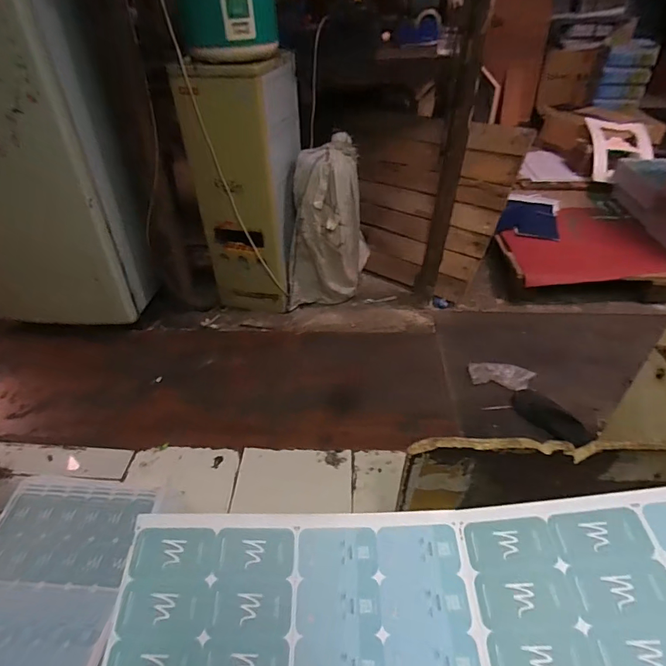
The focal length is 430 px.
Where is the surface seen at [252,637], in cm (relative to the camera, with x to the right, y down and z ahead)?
(-8.8, 33.4, 46.9)

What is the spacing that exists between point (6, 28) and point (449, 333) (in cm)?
151.5

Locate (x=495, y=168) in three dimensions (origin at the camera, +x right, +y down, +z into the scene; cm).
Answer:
(59.1, -59.7, 154.9)

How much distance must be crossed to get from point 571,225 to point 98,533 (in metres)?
2.26

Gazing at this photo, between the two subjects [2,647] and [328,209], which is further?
[328,209]

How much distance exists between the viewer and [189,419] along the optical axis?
1.28 m

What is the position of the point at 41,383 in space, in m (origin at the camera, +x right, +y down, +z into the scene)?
(-0.937, 0.163, 1.376)

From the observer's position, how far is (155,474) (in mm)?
1099

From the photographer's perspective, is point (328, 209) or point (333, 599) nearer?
point (333, 599)

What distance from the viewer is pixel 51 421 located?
1.26 m

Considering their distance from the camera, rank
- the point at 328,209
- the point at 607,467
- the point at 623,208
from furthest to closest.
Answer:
the point at 623,208, the point at 328,209, the point at 607,467

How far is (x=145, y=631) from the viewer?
18.32 inches

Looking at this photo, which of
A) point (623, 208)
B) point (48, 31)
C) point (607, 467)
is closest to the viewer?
point (607, 467)

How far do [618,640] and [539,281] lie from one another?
151.9cm

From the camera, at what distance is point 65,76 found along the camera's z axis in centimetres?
113.3

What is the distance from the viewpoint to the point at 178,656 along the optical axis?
1.498 feet

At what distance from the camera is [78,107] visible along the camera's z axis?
1.19 metres

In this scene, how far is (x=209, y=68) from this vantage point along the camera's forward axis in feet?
3.87

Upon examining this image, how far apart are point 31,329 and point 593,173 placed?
276.0cm

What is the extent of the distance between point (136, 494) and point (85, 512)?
0.367 feet

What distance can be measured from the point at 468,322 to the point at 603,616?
1.22m

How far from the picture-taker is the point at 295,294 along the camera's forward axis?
5.484 feet

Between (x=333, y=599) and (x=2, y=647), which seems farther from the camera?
(x=2, y=647)
